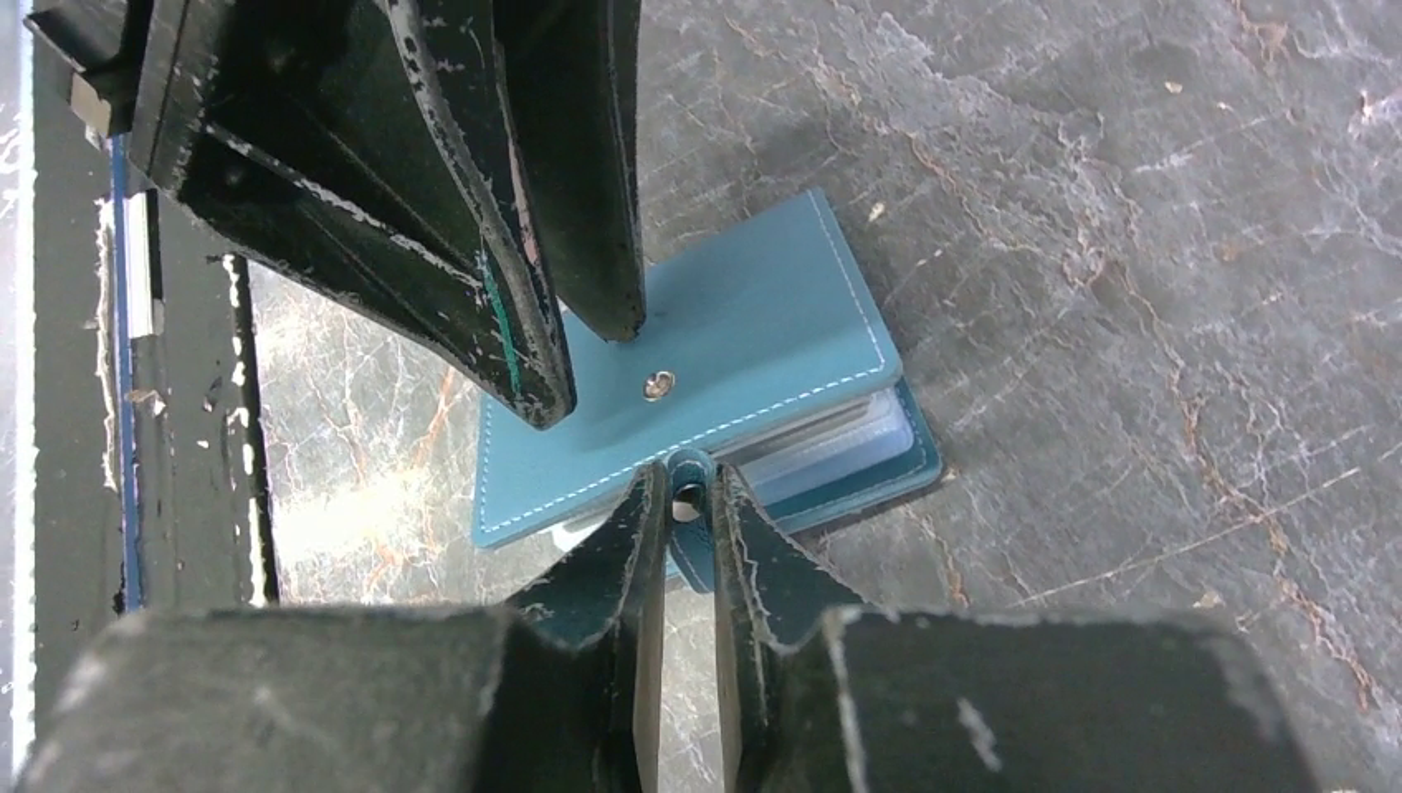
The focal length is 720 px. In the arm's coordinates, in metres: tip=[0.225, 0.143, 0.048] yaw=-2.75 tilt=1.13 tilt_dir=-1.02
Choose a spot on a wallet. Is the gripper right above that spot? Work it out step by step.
Wallet: at (751, 384)
Spot straight below the gripper: (690, 479)
Offset right in the image ~ 0.012 m
Offset up in the image ~ 0.021 m
Image right, in the arm's axes = (cos(yaw), sin(yaw)) = (cos(-2.75), sin(-2.75)) = (-0.924, -0.382)
Image up, in the arm's axes = (-sin(yaw), cos(yaw)) = (0.382, -0.924)
Move = offset right * image right + offset up * image up = 0.012 * (-0.924, -0.382) + 0.021 * (0.382, -0.924) = (-0.003, -0.024) m
Target = tip + move = (0.225, 0.143) + (-0.003, -0.024) = (0.222, 0.119) m
Length of the move = sqrt((-0.003)**2 + (-0.024)**2) = 0.024 m
Lined up (within 0.02 m)? 0.024 >= 0.02, so no
